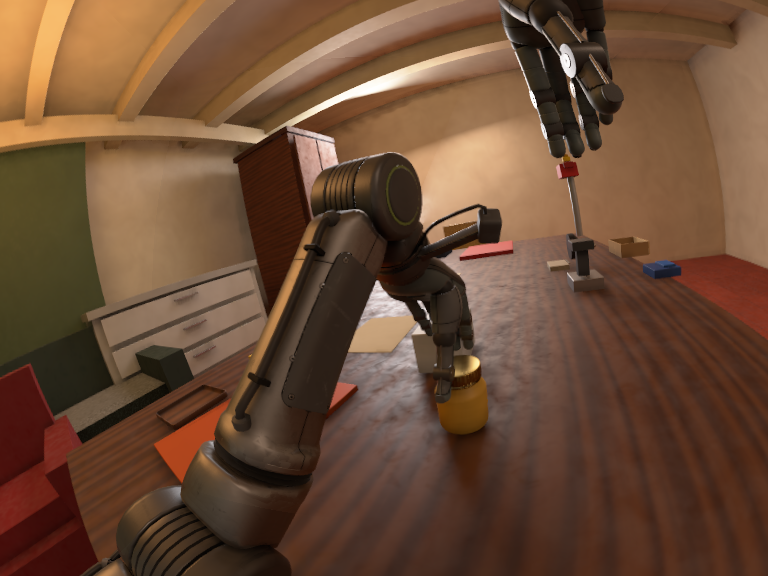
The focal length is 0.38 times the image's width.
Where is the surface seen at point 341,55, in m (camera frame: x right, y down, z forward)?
(-0.451, -2.465, 2.428)

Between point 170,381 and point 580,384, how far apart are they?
74.47 inches

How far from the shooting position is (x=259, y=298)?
284.3 centimetres

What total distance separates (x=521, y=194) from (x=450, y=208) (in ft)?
3.444

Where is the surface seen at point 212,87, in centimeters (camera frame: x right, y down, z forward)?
(-181.6, -212.4, 224.4)

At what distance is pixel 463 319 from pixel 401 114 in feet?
14.644

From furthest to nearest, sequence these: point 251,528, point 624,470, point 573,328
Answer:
point 573,328 → point 624,470 → point 251,528

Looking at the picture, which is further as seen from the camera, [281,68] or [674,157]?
[674,157]

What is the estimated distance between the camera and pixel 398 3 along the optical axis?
1502 millimetres

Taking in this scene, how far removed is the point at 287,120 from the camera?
3.275 m

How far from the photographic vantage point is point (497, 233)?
0.216m

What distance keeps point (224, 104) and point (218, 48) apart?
0.779m

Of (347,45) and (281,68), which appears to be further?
(347,45)

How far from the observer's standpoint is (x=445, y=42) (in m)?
2.281

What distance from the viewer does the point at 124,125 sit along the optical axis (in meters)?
1.716

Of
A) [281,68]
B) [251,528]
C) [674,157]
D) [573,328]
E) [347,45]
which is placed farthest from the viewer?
[674,157]

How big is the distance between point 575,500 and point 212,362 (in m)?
2.672

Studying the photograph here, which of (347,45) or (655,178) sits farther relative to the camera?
(655,178)

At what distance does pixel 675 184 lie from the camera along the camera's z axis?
8.270 ft

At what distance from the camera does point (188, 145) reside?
2.877 m

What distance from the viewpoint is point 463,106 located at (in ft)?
11.709

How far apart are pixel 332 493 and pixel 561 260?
1169mm

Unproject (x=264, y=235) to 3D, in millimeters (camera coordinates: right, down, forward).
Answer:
(-1487, -653, 3430)
